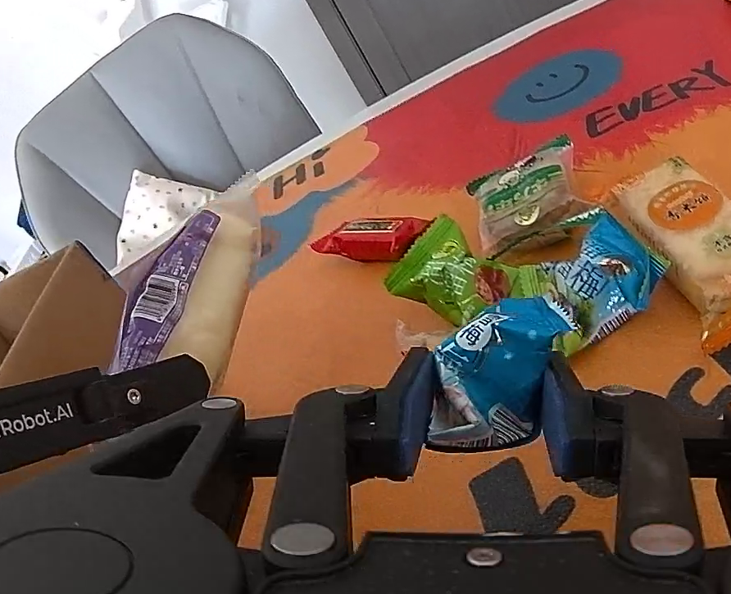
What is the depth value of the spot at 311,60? It's 177.9 cm away.
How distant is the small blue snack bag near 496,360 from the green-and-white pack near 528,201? Estimated: 15.7 cm.
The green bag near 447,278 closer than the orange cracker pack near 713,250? no
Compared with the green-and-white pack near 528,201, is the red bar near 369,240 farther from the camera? yes
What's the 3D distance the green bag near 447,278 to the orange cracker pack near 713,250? Straight line: 10.7 cm.
